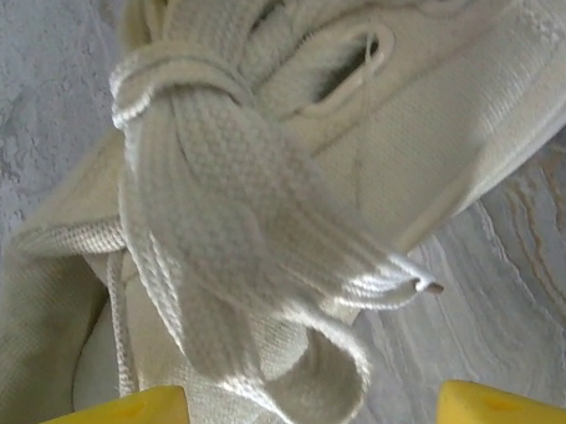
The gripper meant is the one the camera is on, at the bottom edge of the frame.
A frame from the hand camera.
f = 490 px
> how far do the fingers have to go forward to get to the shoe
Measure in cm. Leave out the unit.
3.0
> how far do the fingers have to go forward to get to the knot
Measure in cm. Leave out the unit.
1.8
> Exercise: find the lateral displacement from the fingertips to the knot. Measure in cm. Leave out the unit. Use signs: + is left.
2.6
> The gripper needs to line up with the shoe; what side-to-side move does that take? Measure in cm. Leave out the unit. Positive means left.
-0.3
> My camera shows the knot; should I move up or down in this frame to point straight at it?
up
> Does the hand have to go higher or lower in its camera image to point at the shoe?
up
